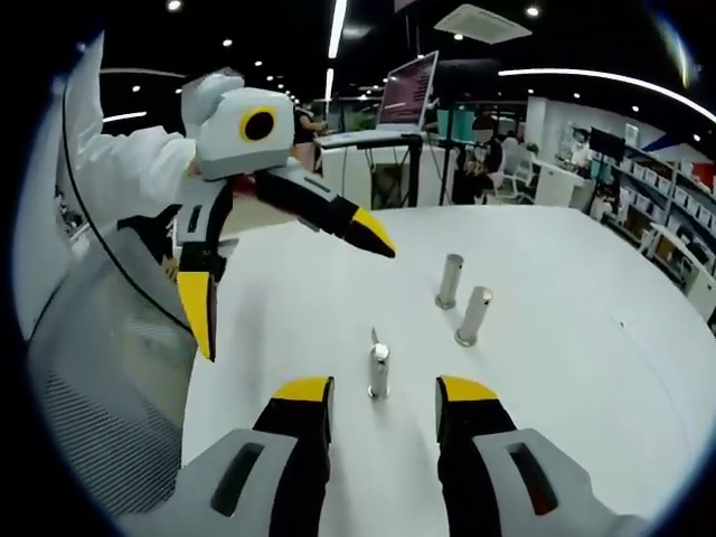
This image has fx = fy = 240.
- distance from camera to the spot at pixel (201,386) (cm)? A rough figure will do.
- ~18 centimetres
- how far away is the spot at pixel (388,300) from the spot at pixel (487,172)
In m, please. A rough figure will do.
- ~2.21 metres
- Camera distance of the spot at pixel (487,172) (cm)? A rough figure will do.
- ~193 centimetres
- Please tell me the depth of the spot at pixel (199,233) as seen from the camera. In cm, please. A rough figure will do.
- ~12 centimetres
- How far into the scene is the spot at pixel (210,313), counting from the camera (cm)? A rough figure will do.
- ~10 centimetres
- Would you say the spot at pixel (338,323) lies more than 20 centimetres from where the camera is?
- Yes
